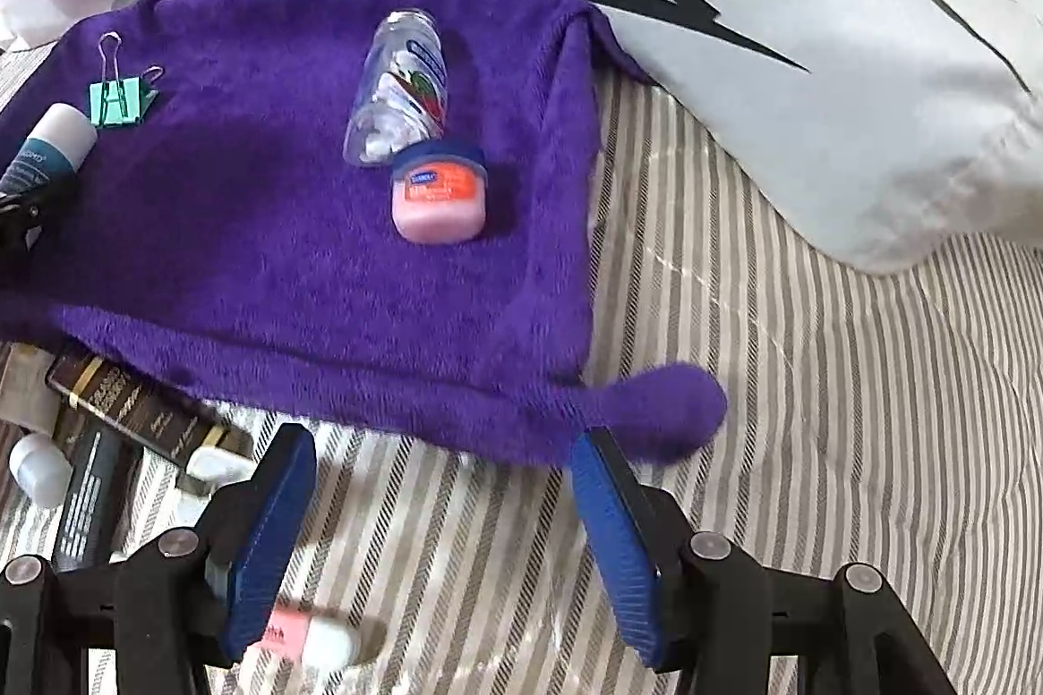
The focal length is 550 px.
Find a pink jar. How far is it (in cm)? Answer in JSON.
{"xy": [440, 199], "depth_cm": 19.0}
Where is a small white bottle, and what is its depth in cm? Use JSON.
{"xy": [39, 470], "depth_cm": 15.3}
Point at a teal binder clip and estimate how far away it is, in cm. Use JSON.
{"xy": [123, 100], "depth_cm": 25.4}
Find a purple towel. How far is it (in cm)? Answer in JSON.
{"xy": [255, 243], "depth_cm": 21.1}
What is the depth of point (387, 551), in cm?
15.5
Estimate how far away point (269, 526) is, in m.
0.08
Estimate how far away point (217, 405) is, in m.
0.18
